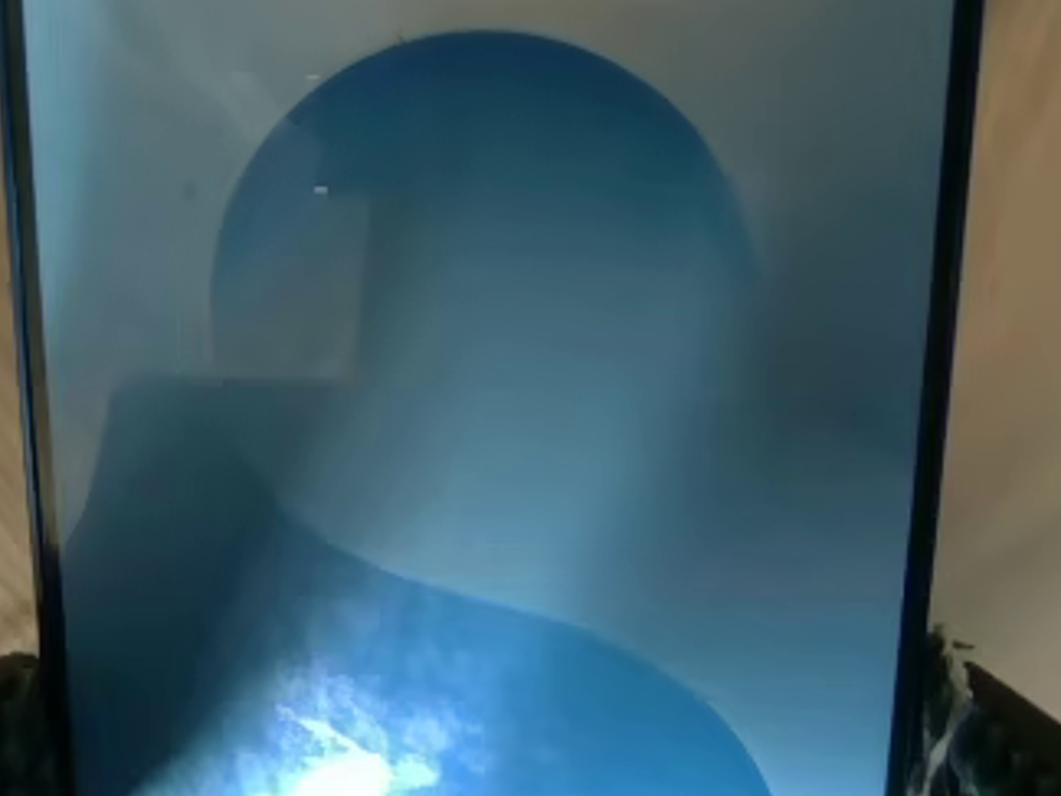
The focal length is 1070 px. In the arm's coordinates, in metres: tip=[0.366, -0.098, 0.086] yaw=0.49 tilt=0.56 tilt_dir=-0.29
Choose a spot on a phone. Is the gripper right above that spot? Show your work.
Phone: at (489, 37)
Where the gripper would land: (482, 725)
Gap right in the image: about 0.010 m
Gap up in the image: about 0.055 m
Image right, in the arm's axes = (cos(yaw), sin(yaw)) = (cos(0.49), sin(0.49)) = (0.882, 0.471)
Image up, in the arm's axes = (-sin(yaw), cos(yaw)) = (-0.471, 0.882)
Move = gap right * image right + gap up * image up = 0.010 * (0.882, 0.471) + 0.055 * (-0.471, 0.882) = (-0.017, 0.053) m
New position = tip + move = (0.366, -0.098) + (-0.017, 0.053) = (0.349, -0.045) m
Length of the move = sqrt((-0.017)^2 + 0.053^2) = 0.056 m
Lined up (within 0.02 m)? 0.056 >= 0.02, so no
